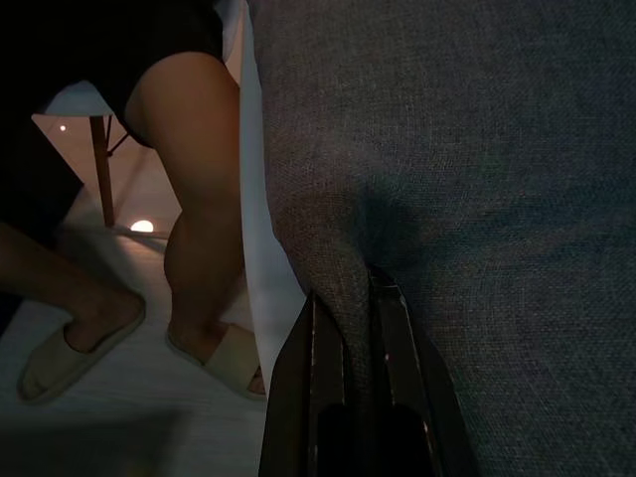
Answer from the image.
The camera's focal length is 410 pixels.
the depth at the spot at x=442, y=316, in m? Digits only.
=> 0.102
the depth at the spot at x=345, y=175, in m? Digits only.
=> 0.101
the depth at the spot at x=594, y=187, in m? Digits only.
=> 0.111
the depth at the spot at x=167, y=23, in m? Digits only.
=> 0.479
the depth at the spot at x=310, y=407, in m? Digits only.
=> 0.062
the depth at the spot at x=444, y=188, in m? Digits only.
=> 0.109
